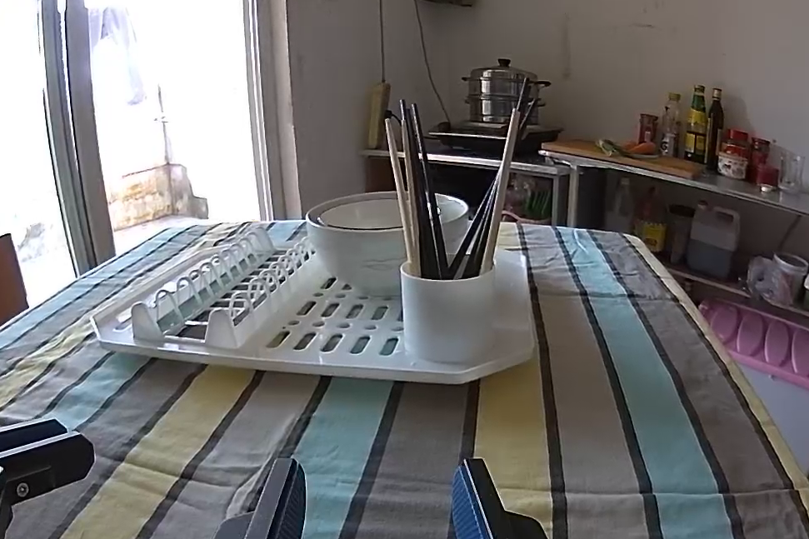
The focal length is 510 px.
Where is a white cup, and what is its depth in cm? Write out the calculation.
Position in the image: (445, 315)
Edge pixels: (403, 312), (495, 317)
Apparent size = √((495 − 403)² + (317 − 312)²) = 92 px
True size ≈ 6.5 cm
Distance = focal length × true size / apparent size = 510 × 6.5 / 92 = 36.0 cm
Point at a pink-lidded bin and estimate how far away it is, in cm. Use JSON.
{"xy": [801, 371], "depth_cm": 97.6}
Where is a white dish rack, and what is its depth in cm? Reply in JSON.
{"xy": [213, 322], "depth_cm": 39.2}
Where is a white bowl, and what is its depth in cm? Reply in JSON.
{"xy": [357, 232], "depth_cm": 42.5}
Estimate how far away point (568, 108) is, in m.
1.60
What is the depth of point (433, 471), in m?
0.28
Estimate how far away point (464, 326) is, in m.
0.35
